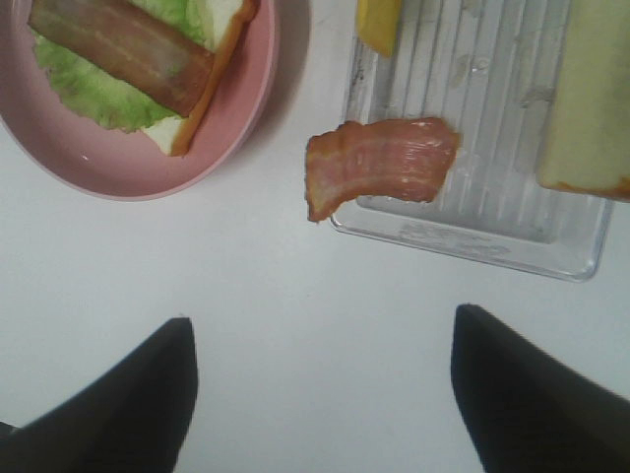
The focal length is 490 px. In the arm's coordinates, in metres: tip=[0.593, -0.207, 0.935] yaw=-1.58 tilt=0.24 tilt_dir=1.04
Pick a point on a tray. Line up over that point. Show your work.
Tray: pixel (473, 63)
Spot straight below the gripper: (372, 195)
Offset right in the picture ≈ 0.053 m
Offset up in the picture ≈ 0.077 m
Picture right, in the arm's axes = (cos(yaw), sin(yaw)) = (cos(-1.58), sin(-1.58)) = (-0.009, -1.000)
Picture up, in the arm's axes = (-sin(yaw), cos(yaw)) = (1.000, -0.009)
Move = offset right * picture right + offset up * picture up = 0.053 * (-0.009, -1.000) + 0.077 * (1.000, -0.009) = (0.077, -0.054) m
Goal = tip + move = (0.593, -0.207) + (0.077, -0.054) = (0.670, -0.261) m
Distance to move = sqrt(0.077^2 + (-0.054)^2) = 0.094 m
Lined up already (within 0.02 m)? 0.094 >= 0.02, so no
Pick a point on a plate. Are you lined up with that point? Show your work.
Plate: pixel (105, 163)
Spot straight below the gripper: (372, 195)
Offset right in the picture ≈ -0.178 m
Offset up in the picture ≈ 0.012 m
Picture right, in the arm's axes = (cos(yaw), sin(yaw)) = (cos(-1.58), sin(-1.58)) = (-0.009, -1.000)
Picture up, in the arm's axes = (-sin(yaw), cos(yaw)) = (1.000, -0.009)
Move = offset right * picture right + offset up * picture up = -0.178 * (-0.009, -1.000) + 0.012 * (1.000, -0.009) = (0.014, 0.178) m
Goal = tip + move = (0.593, -0.207) + (0.014, 0.178) = (0.607, -0.029) m
Distance to move = sqrt(0.014^2 + 0.178^2) = 0.179 m
Lined up (within 0.02 m)? 0.179 >= 0.02, so no
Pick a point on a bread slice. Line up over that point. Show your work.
Bread slice: pixel (226, 17)
Spot straight below the gripper: (372, 195)
Offset right in the picture ≈ -0.086 m
Offset up in the picture ≈ 0.101 m
Picture right, in the arm's axes = (cos(yaw), sin(yaw)) = (cos(-1.58), sin(-1.58)) = (-0.009, -1.000)
Picture up, in the arm's axes = (-sin(yaw), cos(yaw)) = (1.000, -0.009)
Move = offset right * picture right + offset up * picture up = -0.086 * (-0.009, -1.000) + 0.101 * (1.000, -0.009) = (0.102, 0.085) m
Goal = tip + move = (0.593, -0.207) + (0.102, 0.085) = (0.695, -0.122) m
Distance to move = sqrt(0.102^2 + 0.085^2) = 0.133 m
Lined up already (within 0.02 m)? 0.133 >= 0.02, so no
